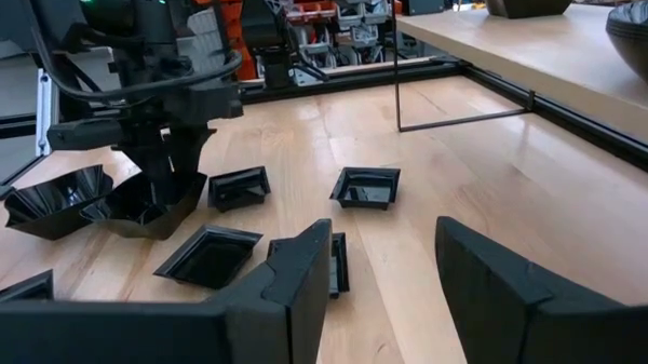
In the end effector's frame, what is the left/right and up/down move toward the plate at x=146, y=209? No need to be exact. 23 cm left; 11 cm down
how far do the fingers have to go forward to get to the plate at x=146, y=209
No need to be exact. about 24 cm
